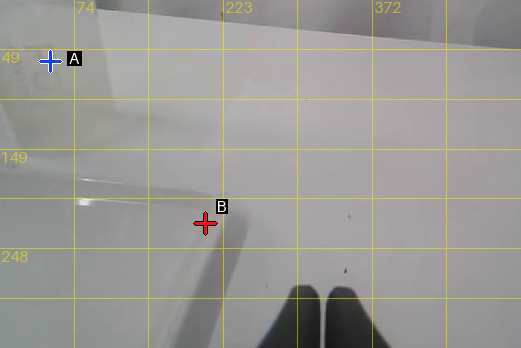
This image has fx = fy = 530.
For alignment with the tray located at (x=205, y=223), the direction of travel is left.
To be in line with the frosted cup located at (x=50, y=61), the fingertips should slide 203 millimeters to the left.
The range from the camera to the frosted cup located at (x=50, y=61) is 410 millimeters.
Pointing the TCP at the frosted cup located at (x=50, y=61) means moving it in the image up.
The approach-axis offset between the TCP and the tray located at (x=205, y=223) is 257 millimeters.
